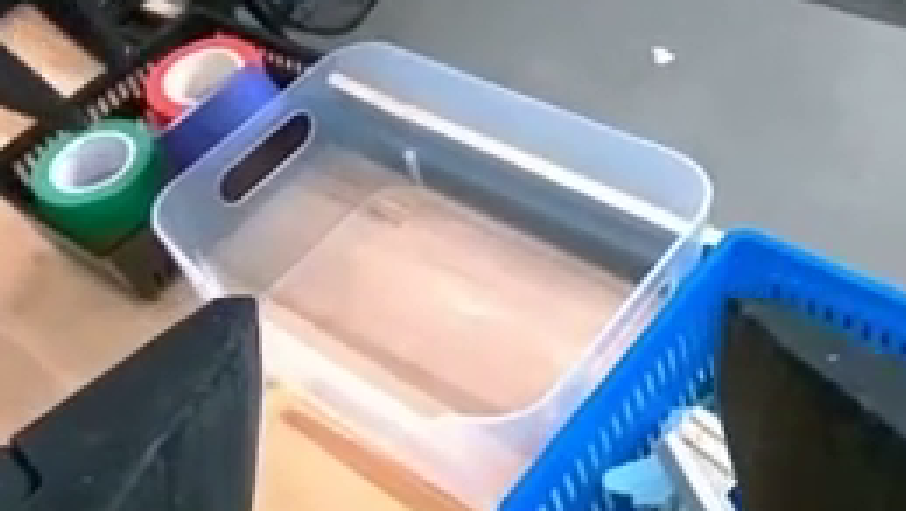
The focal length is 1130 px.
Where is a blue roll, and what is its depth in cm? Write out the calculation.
Pixel: (218, 113)
Edge pixels: (167, 156), (268, 75)
Span in pixels = sqrt((268 - 167)**2 + (156 - 75)**2) = 129 px
True span ~ 6.6 cm
Distance = focal length * true span / span in pixels = 1130 * 6.6 / 129 = 57.8 cm
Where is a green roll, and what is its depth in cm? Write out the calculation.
Pixel: (103, 176)
Edge pixels: (41, 215), (160, 155)
Span in pixels = sqrt((160 - 41)**2 + (215 - 155)**2) = 133 px
True span ~ 6.2 cm
Distance = focal length * true span / span in pixels = 1130 * 6.2 / 133 = 52.7 cm
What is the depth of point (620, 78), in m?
1.964
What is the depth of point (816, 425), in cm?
8.5
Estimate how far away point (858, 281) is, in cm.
40.0
